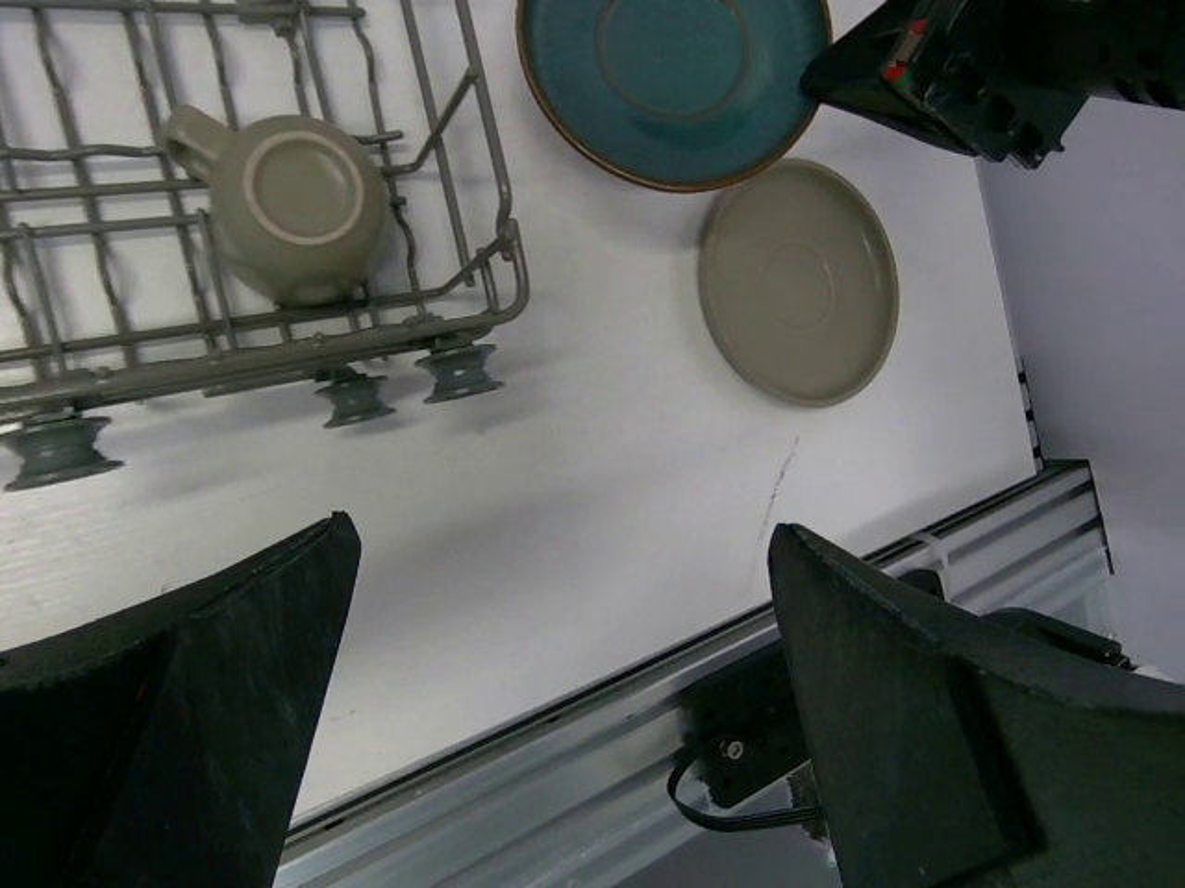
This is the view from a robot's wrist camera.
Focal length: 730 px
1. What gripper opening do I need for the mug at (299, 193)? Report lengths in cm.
Just about 6.0 cm.
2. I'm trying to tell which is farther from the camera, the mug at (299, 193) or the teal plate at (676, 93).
That would be the teal plate.
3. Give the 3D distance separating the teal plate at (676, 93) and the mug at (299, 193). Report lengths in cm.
roughly 17.3 cm
